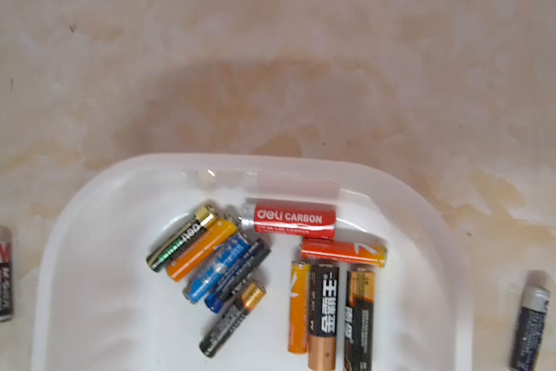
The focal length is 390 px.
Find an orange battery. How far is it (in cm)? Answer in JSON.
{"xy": [223, 228], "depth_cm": 20.6}
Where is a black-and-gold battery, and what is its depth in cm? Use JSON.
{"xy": [359, 279], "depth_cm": 19.6}
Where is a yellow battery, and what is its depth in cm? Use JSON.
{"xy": [300, 269], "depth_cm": 20.2}
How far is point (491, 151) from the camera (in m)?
0.206
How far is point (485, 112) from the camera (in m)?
0.208
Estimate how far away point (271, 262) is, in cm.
21.1
